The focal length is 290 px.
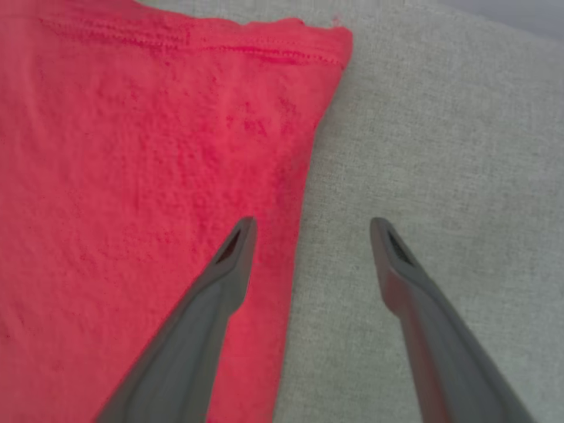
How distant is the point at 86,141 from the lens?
0.142 metres

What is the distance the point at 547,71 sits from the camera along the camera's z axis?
142 mm

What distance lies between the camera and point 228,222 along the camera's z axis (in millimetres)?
141

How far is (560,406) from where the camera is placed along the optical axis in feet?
0.498

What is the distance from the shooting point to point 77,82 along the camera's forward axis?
141mm

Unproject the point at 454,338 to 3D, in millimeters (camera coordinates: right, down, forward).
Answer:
(39, 29, 62)

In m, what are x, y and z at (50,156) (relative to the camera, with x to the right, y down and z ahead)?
(-0.110, -0.026, 0.143)

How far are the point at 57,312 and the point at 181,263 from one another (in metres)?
0.067

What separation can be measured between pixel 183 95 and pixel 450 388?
14.9 cm

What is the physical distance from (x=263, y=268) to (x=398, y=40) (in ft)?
0.446

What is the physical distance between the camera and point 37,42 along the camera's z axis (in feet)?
0.456

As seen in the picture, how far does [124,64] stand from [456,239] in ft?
0.614

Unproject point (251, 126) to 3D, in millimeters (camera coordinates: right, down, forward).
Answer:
(-14, -40, 137)

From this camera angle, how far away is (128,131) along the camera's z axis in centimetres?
14.2

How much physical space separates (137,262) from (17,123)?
0.087m

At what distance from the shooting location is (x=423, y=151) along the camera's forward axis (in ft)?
0.464

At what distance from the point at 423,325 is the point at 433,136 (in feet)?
0.358

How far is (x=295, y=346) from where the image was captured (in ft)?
0.485
